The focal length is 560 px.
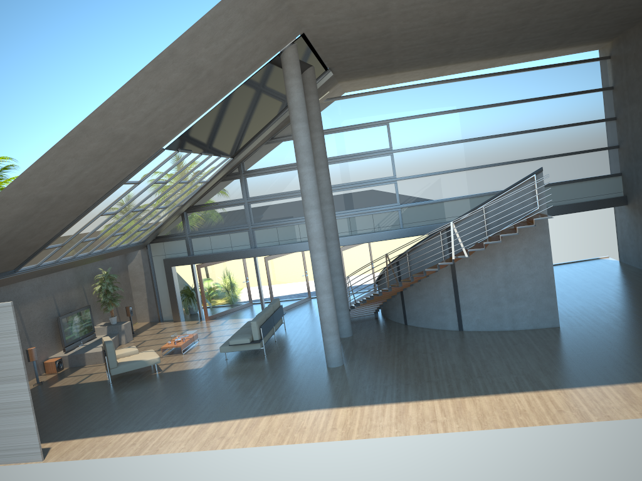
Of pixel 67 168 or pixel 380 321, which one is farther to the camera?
pixel 380 321

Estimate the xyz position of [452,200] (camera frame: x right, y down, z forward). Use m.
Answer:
(4.22, -1.29, 17.77)

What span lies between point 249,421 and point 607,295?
10.3 m

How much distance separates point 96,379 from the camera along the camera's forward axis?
1386 cm

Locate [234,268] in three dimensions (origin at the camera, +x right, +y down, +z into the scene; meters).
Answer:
(-3.16, 1.04, 20.21)

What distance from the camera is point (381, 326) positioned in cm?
1495

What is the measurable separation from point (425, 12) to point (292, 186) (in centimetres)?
810

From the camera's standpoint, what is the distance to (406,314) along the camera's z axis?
1466 cm

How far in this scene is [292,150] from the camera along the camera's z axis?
18116mm

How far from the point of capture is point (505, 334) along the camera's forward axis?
1264 cm

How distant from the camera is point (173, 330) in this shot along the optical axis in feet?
60.3

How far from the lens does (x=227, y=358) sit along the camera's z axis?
14047mm

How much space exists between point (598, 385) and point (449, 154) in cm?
998

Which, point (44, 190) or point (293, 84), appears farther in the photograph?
point (293, 84)

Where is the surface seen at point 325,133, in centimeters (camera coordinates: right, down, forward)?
(13, -346, 1787)

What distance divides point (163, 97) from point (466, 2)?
6257mm

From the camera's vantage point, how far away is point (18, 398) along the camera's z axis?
9316 millimetres

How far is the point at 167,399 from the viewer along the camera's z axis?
38.1ft

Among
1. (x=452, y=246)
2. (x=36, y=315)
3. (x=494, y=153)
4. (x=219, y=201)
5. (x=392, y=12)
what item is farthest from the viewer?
(x=219, y=201)

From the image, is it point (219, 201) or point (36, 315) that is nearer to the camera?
point (36, 315)

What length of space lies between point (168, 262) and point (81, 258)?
4196mm

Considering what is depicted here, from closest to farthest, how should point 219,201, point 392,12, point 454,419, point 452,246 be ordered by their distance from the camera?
point 454,419 < point 392,12 < point 452,246 < point 219,201

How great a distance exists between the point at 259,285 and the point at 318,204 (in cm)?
760
